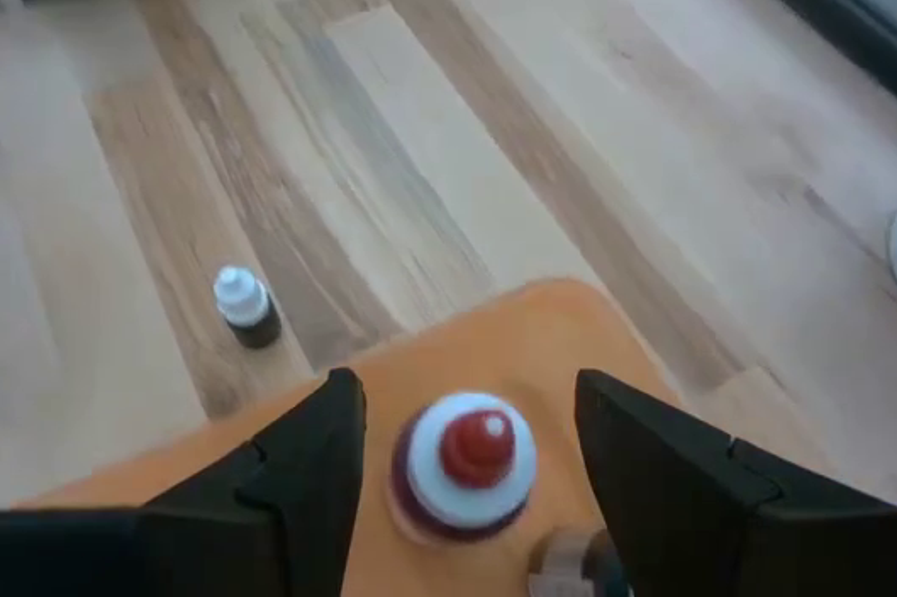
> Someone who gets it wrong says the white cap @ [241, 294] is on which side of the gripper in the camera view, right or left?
right
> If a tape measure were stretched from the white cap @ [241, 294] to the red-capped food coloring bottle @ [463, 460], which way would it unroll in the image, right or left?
right
